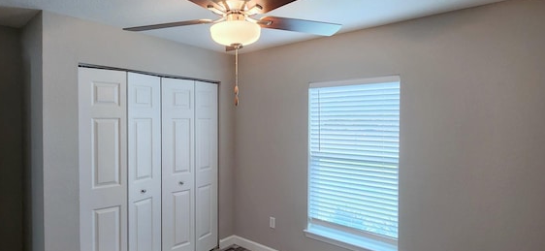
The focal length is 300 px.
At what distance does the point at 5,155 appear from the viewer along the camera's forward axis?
2.52 m

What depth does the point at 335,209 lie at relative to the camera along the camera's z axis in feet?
9.40

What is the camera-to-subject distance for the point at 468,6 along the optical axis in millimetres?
2102

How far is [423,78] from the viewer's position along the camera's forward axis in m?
2.34

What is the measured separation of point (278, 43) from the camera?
3.08 m

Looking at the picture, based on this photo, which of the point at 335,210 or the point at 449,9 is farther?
the point at 335,210

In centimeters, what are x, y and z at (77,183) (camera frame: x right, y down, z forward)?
(-153, 46, 236)

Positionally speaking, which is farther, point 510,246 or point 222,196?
point 222,196

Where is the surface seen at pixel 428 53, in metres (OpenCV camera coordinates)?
(1.18, -0.55, 2.32)

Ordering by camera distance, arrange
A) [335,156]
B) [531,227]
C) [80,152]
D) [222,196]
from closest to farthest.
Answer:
[531,227] < [80,152] < [335,156] < [222,196]

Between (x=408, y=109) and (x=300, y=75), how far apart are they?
1.08 metres

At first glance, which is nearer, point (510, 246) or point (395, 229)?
point (510, 246)

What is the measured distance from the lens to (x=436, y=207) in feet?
7.60

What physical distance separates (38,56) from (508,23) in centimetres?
331

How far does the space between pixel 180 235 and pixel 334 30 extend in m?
2.58

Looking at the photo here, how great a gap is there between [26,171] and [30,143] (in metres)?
0.28

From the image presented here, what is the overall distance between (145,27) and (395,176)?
2135 mm

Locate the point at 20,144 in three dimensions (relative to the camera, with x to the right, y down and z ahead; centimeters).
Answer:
(-217, 17, 259)

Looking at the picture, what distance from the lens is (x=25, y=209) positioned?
256cm

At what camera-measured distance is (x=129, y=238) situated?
2.73 m

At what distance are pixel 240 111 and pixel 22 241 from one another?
7.73 feet

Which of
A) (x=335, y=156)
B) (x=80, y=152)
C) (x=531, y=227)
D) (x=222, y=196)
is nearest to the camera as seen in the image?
(x=531, y=227)

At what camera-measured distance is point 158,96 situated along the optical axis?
2926mm
